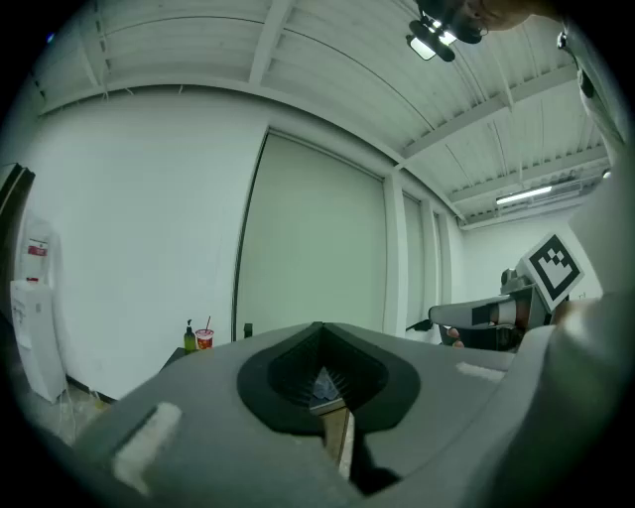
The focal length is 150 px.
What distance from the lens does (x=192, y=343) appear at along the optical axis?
50.3 centimetres

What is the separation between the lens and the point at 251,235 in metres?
1.040

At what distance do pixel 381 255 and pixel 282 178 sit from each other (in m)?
1.283

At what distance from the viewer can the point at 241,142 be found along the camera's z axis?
0.888 meters

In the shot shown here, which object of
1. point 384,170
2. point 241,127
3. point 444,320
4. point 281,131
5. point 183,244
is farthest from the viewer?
point 384,170

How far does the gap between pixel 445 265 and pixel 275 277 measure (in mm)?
3004

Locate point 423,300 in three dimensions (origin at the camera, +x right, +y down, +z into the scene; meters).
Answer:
(1.579, 0.748, 1.928)

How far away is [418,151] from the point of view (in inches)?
52.80

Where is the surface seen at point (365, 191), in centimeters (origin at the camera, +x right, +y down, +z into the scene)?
(53.7, -67.1, 159.8)

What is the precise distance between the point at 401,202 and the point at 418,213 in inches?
28.94

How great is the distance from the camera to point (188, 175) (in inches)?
27.81

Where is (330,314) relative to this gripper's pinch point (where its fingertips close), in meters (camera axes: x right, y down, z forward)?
(0.101, 0.503, 1.138)

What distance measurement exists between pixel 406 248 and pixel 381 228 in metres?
0.373

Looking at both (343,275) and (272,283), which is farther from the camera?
(343,275)

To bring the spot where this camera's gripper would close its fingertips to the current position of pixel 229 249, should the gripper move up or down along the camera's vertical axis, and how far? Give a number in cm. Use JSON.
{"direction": "up", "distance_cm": 6.0}

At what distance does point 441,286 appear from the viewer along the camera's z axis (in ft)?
7.539

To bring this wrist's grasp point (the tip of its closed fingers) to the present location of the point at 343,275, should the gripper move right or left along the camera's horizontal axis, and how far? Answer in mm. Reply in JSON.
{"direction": "right", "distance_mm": 224}

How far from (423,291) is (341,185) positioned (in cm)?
192.1

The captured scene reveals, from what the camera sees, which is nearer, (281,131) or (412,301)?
(281,131)

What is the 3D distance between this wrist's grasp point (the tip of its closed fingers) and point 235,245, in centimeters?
88.4

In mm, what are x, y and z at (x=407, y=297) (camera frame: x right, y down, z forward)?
(993, 521, 1490)

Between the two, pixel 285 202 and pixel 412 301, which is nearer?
pixel 285 202

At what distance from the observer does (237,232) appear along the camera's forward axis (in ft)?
2.739

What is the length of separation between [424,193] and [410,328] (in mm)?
2041

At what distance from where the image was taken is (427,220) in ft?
6.812

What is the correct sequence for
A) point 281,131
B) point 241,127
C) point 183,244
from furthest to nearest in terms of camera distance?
point 281,131
point 241,127
point 183,244

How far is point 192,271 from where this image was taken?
68.9cm
